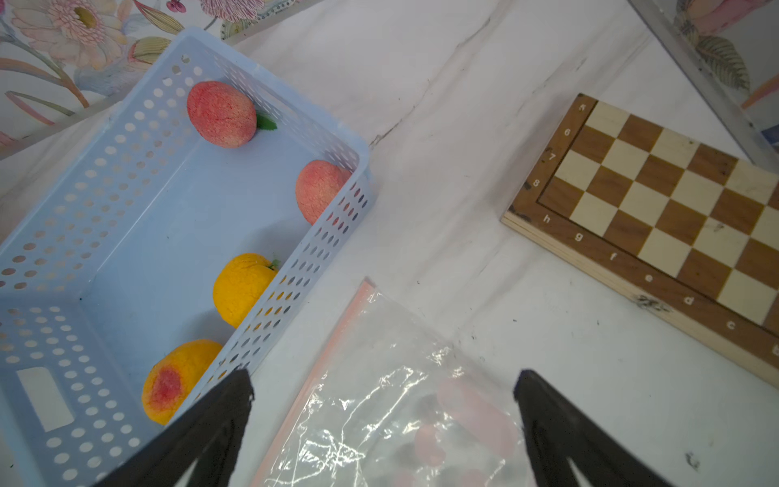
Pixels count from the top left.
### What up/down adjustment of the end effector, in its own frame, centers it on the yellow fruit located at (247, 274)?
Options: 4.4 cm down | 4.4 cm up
4.4 cm down

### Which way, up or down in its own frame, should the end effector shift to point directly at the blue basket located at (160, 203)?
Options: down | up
down

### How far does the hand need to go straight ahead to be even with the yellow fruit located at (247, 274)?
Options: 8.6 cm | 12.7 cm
12.7 cm

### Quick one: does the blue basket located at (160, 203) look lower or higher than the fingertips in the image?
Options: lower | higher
higher

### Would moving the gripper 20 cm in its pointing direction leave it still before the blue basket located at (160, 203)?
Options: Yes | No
Yes

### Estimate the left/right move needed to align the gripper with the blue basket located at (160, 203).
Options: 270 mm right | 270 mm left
270 mm left

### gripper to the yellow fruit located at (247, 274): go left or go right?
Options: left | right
left

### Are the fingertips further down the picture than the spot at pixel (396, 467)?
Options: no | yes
no

